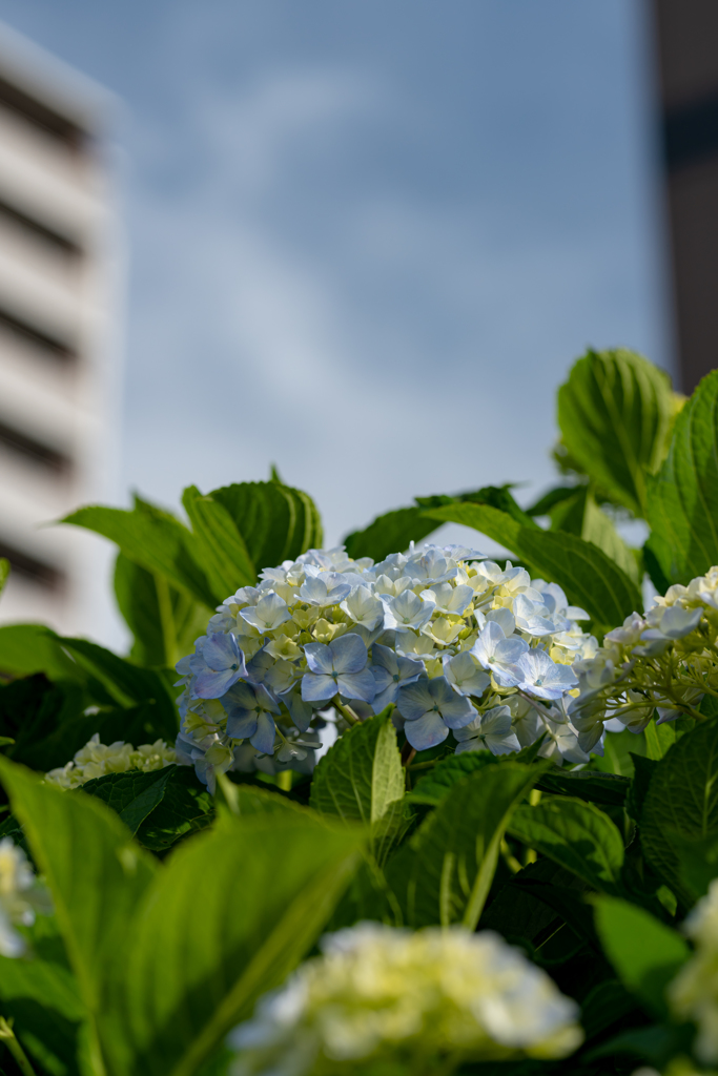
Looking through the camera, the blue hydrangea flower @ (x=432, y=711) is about 60 cm away.
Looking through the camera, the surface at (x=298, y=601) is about 62 cm away.
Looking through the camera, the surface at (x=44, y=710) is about 76 cm away.
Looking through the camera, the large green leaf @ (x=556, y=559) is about 72 cm away.
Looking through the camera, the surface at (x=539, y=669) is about 61 cm away.
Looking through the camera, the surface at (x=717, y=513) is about 74 cm away.
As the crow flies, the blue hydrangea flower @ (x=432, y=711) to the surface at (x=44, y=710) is 25 cm.
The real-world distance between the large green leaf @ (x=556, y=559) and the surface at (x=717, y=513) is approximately 9 cm.
